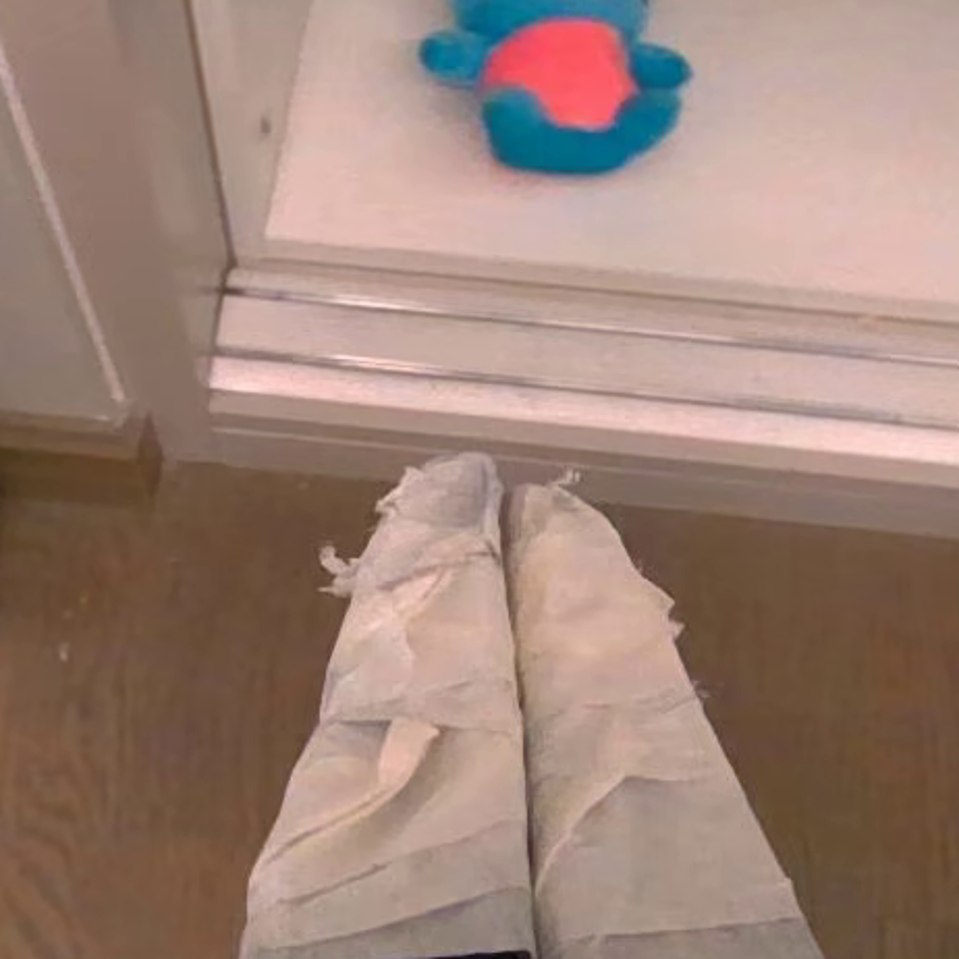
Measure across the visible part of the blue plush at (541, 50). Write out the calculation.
Physical size ≈ 12.6 cm
Edge pixels: (436, 75), (645, 26)
Apparent size = sqrt((645 - 436)^2 + (75 - 26)^2) = 215 px
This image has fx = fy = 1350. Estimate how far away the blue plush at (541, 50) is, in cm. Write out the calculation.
Depth = focal length * physical size / apparent size = 1350 * 12.6 / 215 = 79.1 cm
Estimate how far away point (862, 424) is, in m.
0.751
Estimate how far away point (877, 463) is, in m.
0.751
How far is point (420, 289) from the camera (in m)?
0.789
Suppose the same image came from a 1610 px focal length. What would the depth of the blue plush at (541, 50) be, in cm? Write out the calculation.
Depth = focal length * physical size / apparent size = 1610 * 12.6 / 215 = 94.4 cm
